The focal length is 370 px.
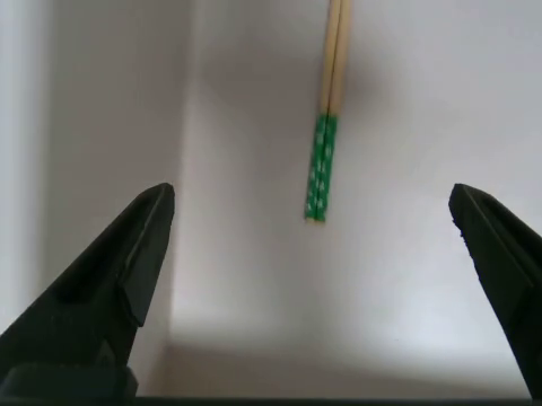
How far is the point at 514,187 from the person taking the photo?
241 millimetres

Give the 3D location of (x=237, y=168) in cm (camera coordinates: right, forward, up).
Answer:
(-2.3, 26.1, 2.4)

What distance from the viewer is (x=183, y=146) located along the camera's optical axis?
0.831 feet

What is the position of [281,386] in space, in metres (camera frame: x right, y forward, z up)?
(0.008, 0.283, -0.141)

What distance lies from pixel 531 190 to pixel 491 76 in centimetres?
8.1

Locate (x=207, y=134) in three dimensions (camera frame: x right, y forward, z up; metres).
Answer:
(-0.043, 0.256, 0.047)

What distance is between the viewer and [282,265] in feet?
0.88

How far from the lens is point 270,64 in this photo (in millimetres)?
246

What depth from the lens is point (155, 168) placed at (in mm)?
221

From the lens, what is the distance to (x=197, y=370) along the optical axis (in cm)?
28.9

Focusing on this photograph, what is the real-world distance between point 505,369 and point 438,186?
0.14m

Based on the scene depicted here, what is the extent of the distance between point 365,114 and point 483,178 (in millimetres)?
91

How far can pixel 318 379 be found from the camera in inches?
10.95

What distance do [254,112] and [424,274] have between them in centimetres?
16.4

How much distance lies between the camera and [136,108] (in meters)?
0.20

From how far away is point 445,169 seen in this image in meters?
0.25

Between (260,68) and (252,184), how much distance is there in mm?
79

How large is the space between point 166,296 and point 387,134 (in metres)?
0.20
